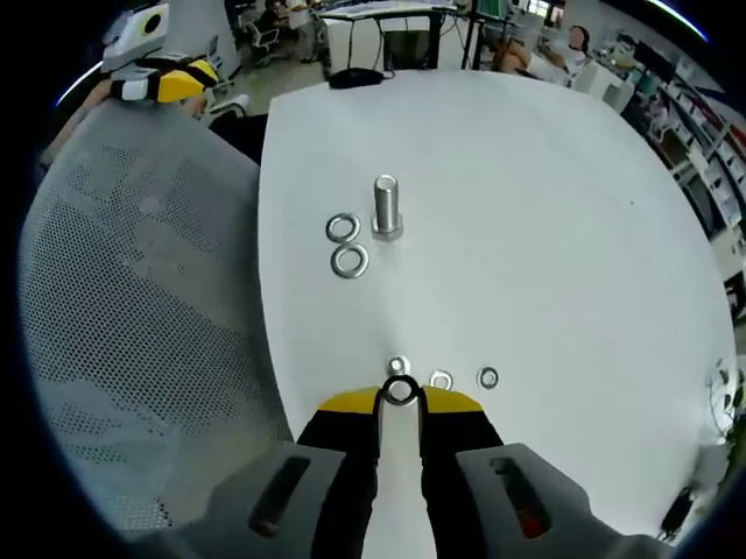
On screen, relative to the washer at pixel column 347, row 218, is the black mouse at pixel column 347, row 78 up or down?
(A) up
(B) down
(A)
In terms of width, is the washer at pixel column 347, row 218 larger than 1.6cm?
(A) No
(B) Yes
(B)
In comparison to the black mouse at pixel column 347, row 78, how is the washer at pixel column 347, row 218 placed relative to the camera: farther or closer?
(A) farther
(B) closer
(B)
